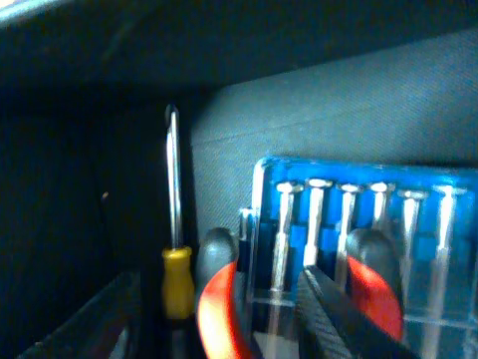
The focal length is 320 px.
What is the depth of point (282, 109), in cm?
11.0
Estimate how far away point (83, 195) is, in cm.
11.5
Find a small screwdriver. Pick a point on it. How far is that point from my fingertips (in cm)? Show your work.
Where the fingertips would meet: pixel (200, 297), depth ≈ 9.5 cm
Small screwdriver: pixel (178, 290), depth ≈ 11.5 cm
Forward = object depth − fingertip depth = 11.5 − 9.5 = 2.0 cm
Right of the fingertips ≈ -0.8 cm
Down from the fingertips ≈ 0.5 cm
Distance = √(forward² + right² + down²) = √(2.0² + (-0.8)² + 0.5²) = 2.2 cm
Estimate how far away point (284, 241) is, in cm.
11.3
